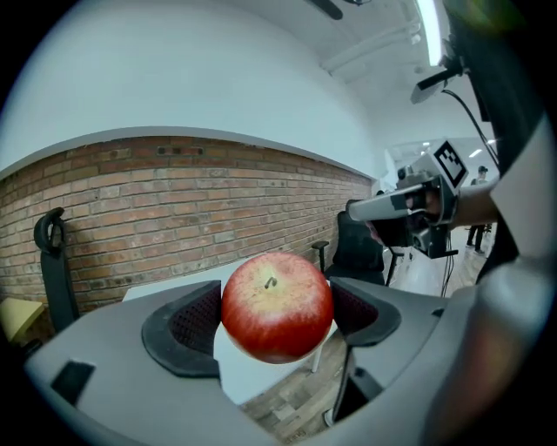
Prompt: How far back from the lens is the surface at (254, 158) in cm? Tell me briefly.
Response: Somewhere near 73 centimeters.

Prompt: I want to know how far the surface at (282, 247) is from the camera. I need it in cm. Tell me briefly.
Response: It's 92 centimeters away.

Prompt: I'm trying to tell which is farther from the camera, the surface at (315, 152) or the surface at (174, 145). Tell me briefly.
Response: The surface at (315, 152) is the more distant one.

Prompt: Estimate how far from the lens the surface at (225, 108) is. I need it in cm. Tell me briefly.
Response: The camera is 47 centimeters from the surface at (225, 108).

